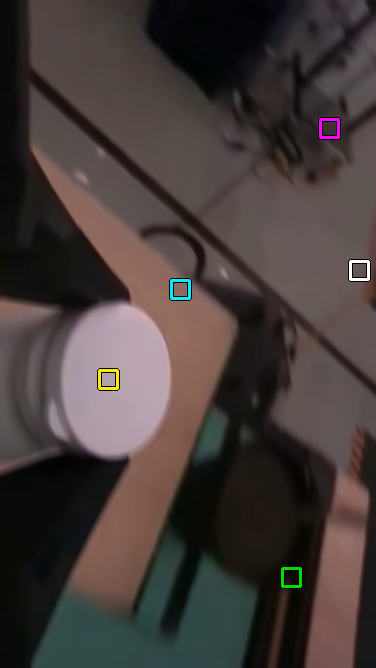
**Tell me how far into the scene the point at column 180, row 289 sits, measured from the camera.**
1 ft.

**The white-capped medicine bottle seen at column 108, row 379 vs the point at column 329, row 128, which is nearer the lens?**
The white-capped medicine bottle seen at column 108, row 379.

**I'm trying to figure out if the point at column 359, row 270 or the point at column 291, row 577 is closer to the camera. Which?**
The point at column 291, row 577.

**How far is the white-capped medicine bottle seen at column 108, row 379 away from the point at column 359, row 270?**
9 ft.

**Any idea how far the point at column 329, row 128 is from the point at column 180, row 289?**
10 ft.

